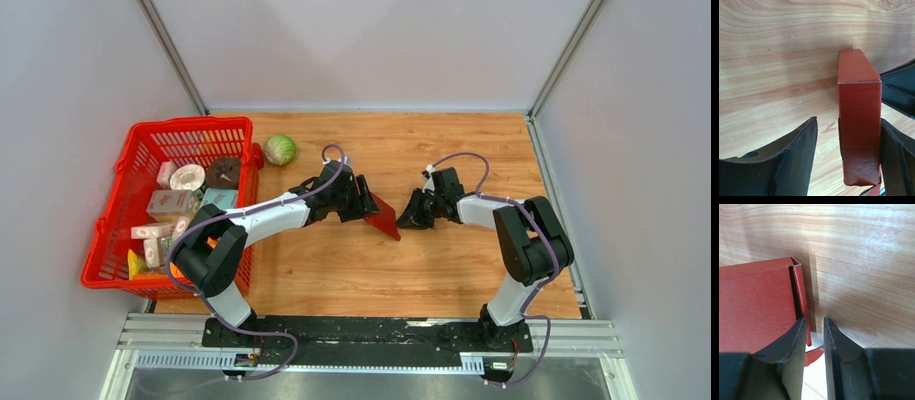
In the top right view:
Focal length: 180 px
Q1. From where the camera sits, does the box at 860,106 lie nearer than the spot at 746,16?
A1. Yes

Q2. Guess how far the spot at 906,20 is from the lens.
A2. Roughly 252 mm

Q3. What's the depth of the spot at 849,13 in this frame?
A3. Roughly 204 mm

